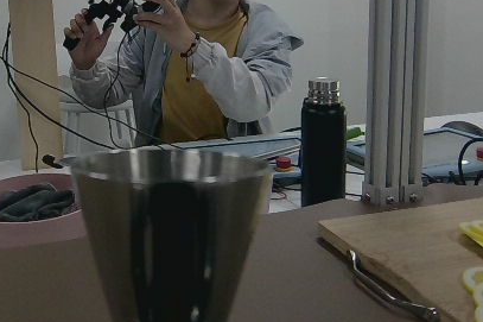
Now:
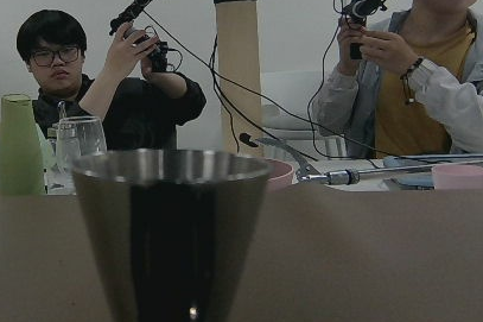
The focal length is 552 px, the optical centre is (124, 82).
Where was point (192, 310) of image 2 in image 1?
moved
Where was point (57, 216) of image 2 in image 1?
out of view
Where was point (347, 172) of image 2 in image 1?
hidden
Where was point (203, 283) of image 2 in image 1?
on the gripper
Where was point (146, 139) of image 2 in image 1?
out of view
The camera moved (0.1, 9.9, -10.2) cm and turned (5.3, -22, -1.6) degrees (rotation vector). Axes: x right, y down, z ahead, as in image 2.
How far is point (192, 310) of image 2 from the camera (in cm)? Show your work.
Match in image 1: it moved, so can't triangulate
Depth ≈ 14.2 cm
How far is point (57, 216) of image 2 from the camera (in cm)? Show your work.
Match in image 1: out of view, so can't triangulate
Depth ≈ 64.4 cm
